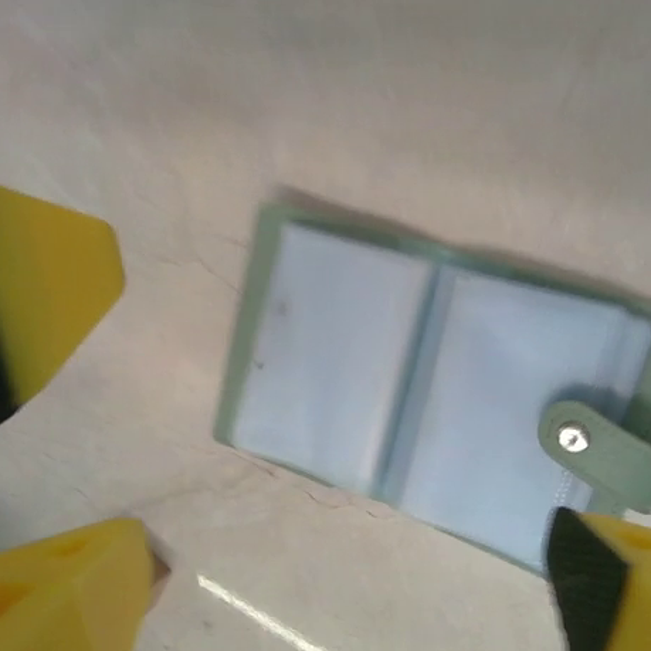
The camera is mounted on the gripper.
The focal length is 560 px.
Only counting the approach direction, the card holder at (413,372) is forward of the fingertip plane by 109 mm.
The left/right gap between the gripper fingers and the card holder measures 24 mm right.
